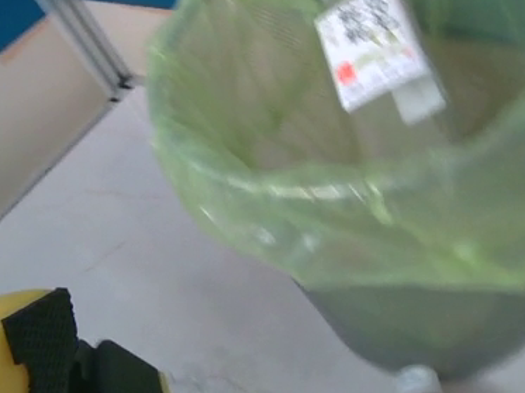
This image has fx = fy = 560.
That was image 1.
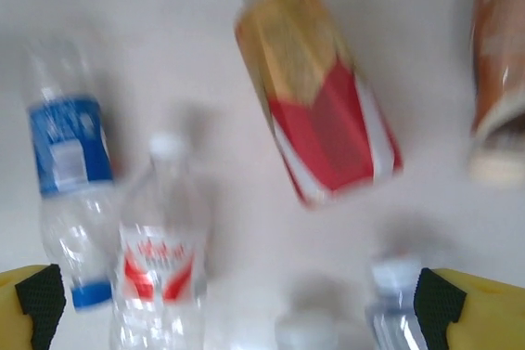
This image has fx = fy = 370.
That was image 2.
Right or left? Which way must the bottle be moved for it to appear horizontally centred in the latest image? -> right
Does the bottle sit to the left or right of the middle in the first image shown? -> right
